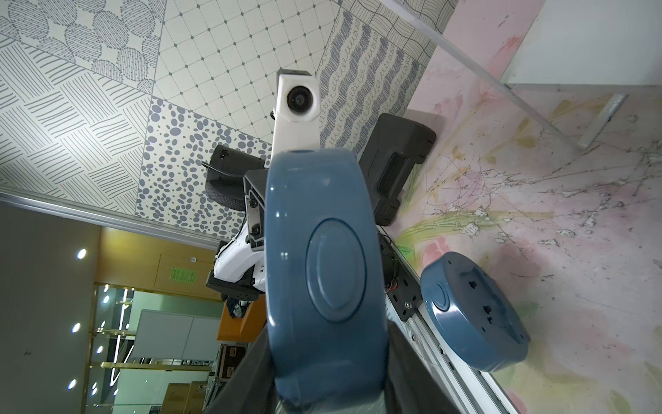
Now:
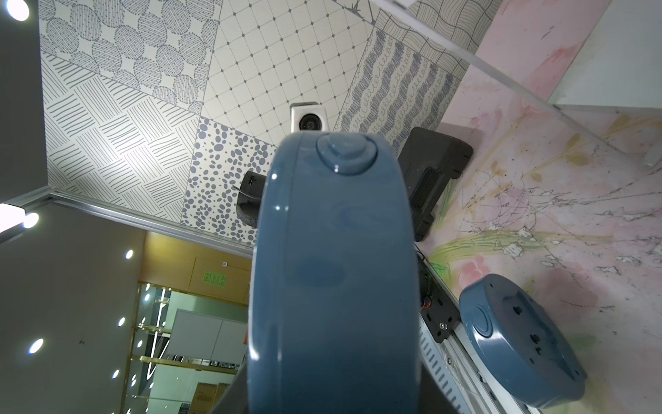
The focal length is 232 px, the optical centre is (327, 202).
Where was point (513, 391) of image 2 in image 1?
[468, 358]
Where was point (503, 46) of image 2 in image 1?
[464, 34]
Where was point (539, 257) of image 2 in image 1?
[492, 235]
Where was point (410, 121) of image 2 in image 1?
[378, 108]
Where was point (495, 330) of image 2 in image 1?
[452, 303]
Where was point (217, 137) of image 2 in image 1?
[172, 120]
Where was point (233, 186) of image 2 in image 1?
[194, 175]
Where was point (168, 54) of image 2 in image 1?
[108, 22]
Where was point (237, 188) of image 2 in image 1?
[199, 175]
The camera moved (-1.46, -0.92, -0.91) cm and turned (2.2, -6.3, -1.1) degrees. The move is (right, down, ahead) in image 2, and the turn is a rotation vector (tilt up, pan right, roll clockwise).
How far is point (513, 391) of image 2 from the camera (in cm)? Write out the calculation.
In image 1: (468, 358)
Lens distortion: small, but non-square pixels can throw off triangulation
Depth ≈ 22.8 cm
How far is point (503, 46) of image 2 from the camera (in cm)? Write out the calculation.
In image 1: (464, 34)
Lens distortion: small, but non-square pixels can throw off triangulation
Depth ≈ 49.2 cm
